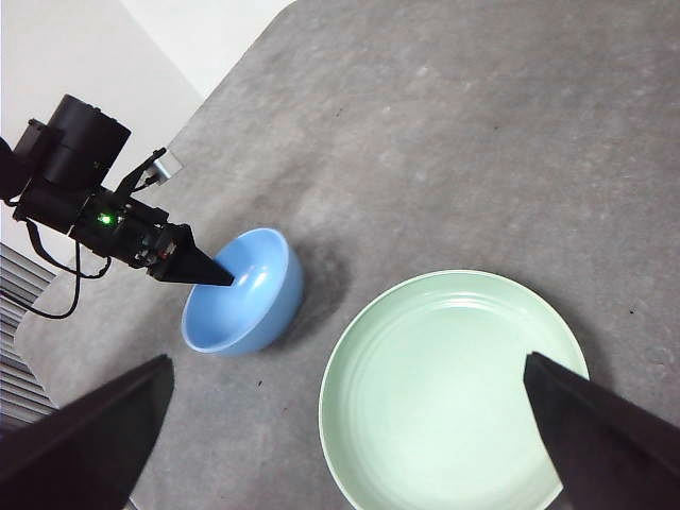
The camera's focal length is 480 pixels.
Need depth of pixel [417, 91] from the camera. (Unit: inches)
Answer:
Around 23.5 in
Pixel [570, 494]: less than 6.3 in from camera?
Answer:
Yes
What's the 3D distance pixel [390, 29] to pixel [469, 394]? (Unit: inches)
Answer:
Around 22.2 in
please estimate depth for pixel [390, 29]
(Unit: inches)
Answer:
Around 28.1 in
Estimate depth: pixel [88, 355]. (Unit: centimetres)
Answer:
Around 60.8 cm
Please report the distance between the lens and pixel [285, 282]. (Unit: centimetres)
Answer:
Around 43.5 cm
